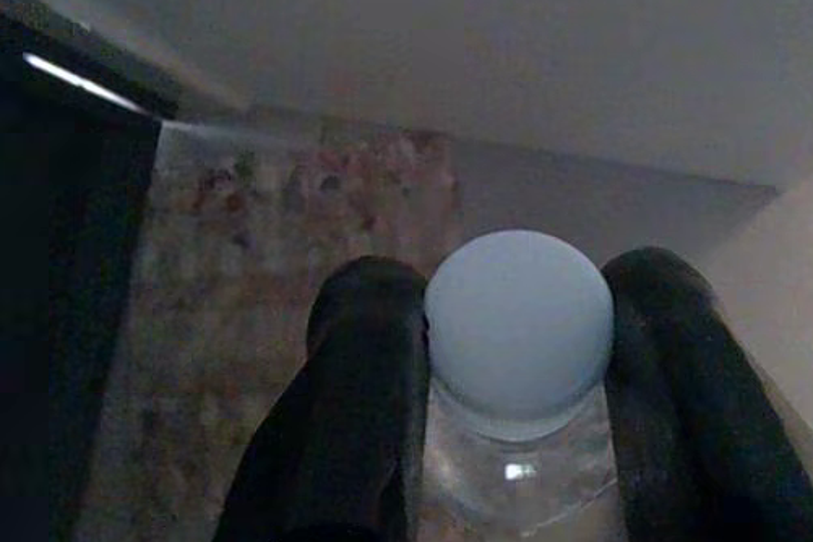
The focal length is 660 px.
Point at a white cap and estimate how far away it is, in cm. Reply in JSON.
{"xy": [516, 304], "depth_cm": 8.9}
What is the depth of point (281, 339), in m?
0.679
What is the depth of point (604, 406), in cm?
10.1
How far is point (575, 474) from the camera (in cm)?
11.2
